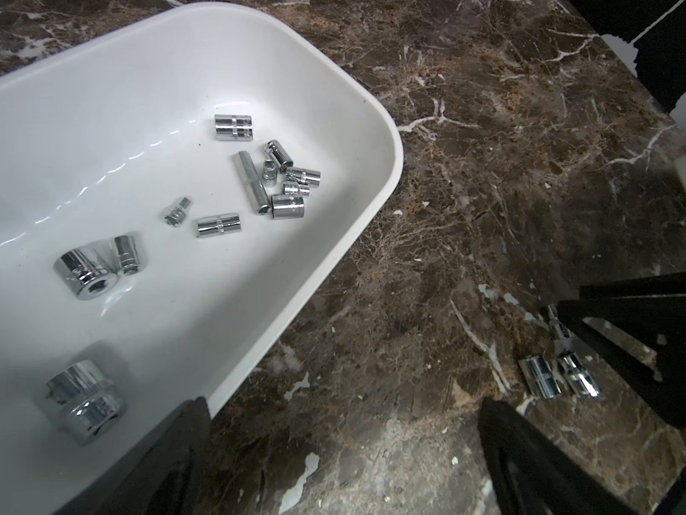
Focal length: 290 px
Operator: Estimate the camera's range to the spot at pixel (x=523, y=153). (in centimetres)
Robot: 30.0
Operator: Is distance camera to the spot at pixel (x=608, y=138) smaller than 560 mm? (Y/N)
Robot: Y.
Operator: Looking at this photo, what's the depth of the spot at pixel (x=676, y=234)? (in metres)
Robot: 0.312
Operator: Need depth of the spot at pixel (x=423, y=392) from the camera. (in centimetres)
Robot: 19.1
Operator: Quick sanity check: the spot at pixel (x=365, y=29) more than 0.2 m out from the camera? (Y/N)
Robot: Y.
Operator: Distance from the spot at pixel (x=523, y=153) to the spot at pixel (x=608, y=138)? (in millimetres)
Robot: 148
